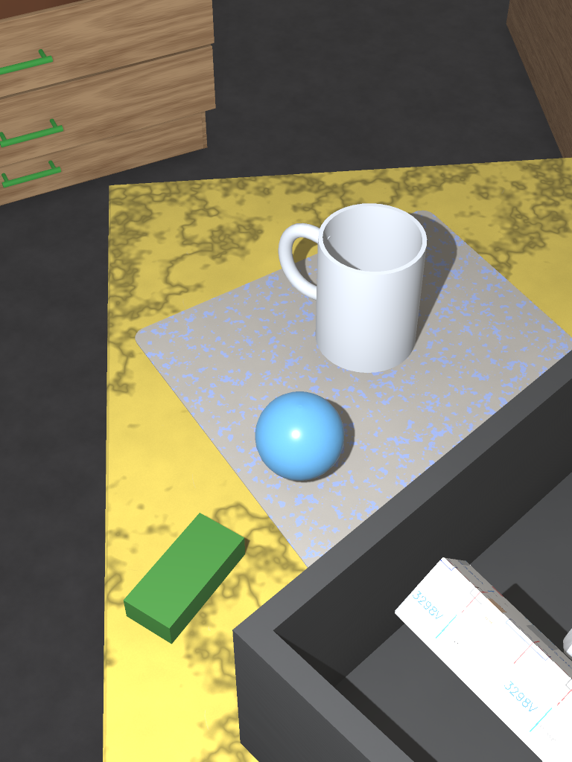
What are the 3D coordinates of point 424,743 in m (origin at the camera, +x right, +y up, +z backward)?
(0.075, -0.196, -0.621)

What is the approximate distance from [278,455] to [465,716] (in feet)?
0.62

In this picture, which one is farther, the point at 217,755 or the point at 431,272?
the point at 431,272

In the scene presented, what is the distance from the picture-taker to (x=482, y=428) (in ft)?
2.03

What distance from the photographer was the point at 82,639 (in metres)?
1.61

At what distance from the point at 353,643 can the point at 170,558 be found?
0.12 meters

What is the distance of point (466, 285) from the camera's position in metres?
0.87

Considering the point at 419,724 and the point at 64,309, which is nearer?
the point at 419,724

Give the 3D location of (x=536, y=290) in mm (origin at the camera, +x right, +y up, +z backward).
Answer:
(188, 68, -864)

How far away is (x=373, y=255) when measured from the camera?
2.680ft

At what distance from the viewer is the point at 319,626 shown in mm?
576

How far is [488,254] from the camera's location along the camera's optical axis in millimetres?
892

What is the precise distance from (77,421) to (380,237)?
3.810ft

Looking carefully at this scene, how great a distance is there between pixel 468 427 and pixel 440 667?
0.18m

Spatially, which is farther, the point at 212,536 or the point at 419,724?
the point at 212,536

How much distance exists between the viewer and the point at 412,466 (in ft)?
2.46

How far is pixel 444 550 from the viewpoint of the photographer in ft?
2.13
